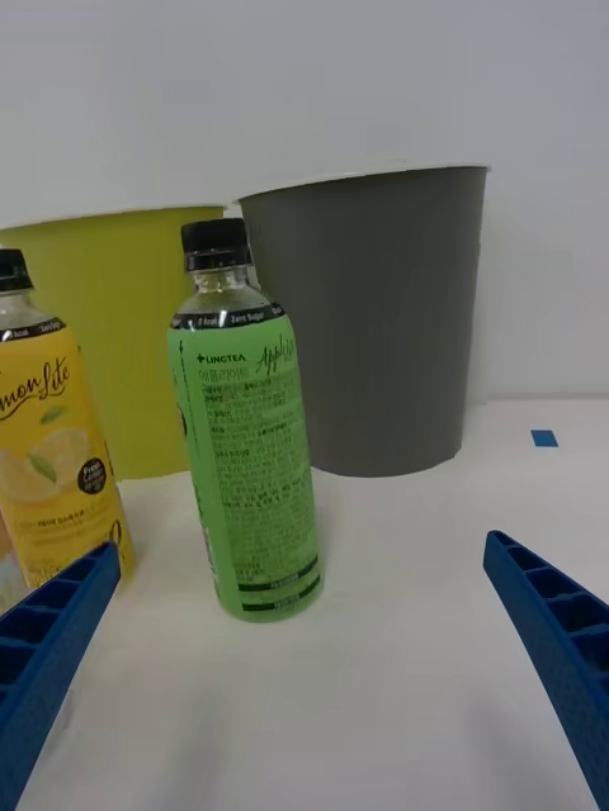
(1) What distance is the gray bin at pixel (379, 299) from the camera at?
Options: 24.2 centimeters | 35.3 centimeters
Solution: 35.3 centimeters
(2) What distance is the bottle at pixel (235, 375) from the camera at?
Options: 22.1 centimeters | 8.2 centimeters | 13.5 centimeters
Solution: 22.1 centimeters
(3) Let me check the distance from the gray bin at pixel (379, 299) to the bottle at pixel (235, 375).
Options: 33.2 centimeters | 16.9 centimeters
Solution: 16.9 centimeters
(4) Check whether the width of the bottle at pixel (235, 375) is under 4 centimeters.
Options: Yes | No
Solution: No
